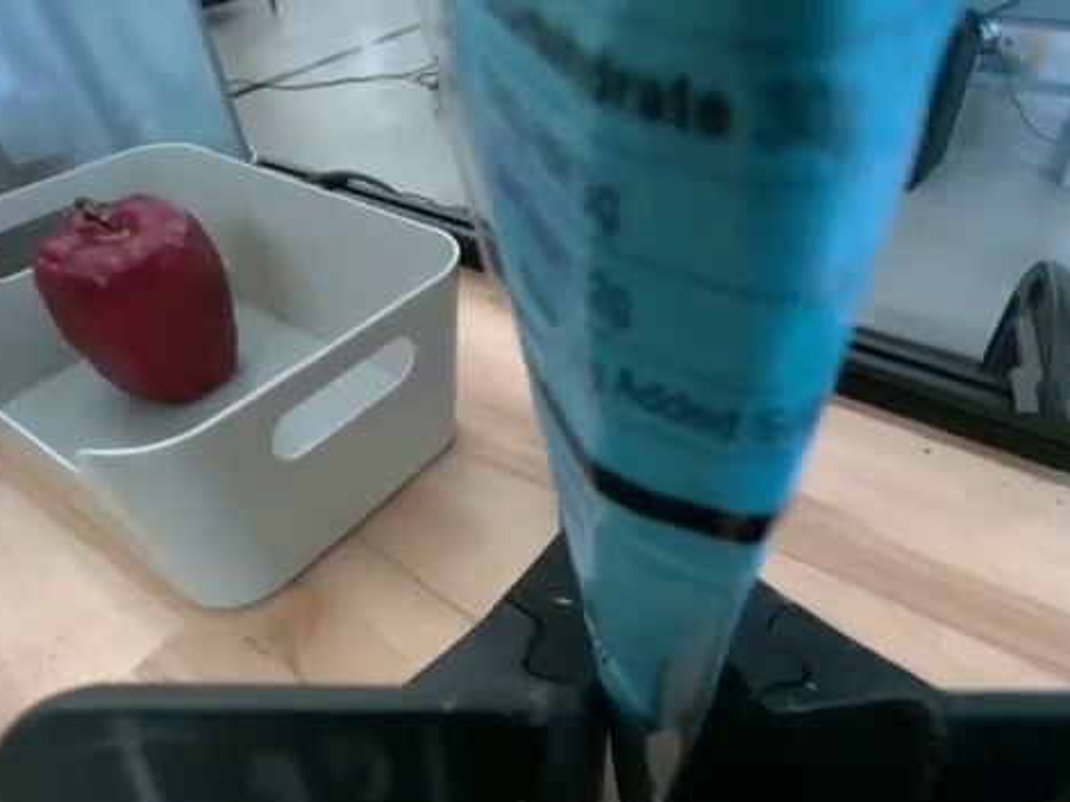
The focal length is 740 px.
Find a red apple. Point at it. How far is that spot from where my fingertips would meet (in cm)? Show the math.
Where the fingertips would meet: at (628, 539), depth: about 10.9 cm
Red apple: at (141, 291), depth: about 27.2 cm
Ahead = object depth - fingertip depth = 27.2 - 10.9 = 16.3 cm
Right of the fingertips: about -16.6 cm
Down from the fingertips: about -6.4 cm
Straight-line distance = sqrt(ahead^2 + right^2 + down^2) = sqrt(16.3^2 + (-16.6)^2 + (-6.4)^2) = 24.1 cm
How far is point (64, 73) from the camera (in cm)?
33.1
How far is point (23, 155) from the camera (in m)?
0.326
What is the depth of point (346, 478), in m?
0.242
